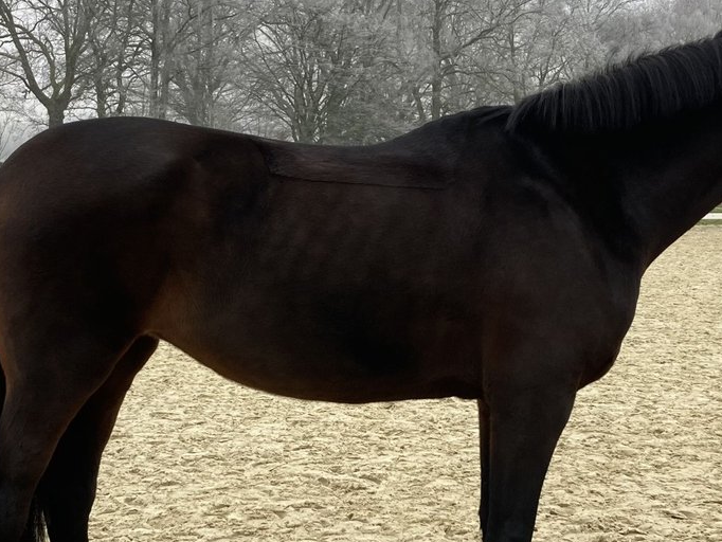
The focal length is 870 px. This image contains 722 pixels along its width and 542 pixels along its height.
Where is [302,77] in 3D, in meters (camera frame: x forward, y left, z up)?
(19.16, 1.25, 4.16)

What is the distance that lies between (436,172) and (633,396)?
14.1 feet

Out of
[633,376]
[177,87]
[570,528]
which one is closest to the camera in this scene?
[570,528]

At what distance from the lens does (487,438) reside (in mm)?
2913

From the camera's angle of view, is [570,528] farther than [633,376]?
No

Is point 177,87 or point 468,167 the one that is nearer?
point 468,167

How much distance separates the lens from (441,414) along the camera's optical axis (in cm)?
622

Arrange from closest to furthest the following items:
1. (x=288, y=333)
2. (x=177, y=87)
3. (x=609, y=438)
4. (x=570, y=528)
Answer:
(x=288, y=333) → (x=570, y=528) → (x=609, y=438) → (x=177, y=87)

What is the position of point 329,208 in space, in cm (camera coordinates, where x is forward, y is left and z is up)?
(270, 9, 19)

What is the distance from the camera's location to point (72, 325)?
2639 millimetres

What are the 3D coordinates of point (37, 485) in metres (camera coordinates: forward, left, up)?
(2.79, 1.02, -0.68)

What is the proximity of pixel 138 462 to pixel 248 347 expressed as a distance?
2817mm

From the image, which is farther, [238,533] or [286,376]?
[238,533]

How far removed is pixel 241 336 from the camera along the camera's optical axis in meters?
2.67

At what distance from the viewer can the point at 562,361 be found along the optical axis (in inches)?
101

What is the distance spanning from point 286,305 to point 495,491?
2.79 feet

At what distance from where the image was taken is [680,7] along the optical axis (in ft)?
116

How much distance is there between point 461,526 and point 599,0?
3086cm

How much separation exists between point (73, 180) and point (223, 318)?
0.61 metres

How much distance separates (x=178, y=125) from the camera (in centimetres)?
293

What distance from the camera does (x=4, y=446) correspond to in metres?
2.62

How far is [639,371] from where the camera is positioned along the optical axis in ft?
23.7

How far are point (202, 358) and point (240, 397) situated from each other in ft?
13.1
